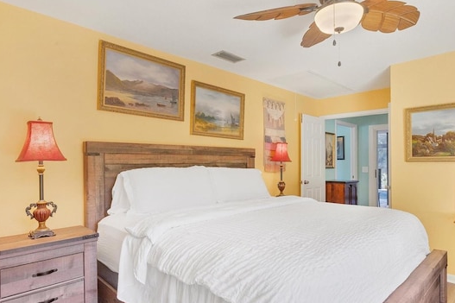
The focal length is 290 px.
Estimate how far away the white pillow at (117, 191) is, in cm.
255.5
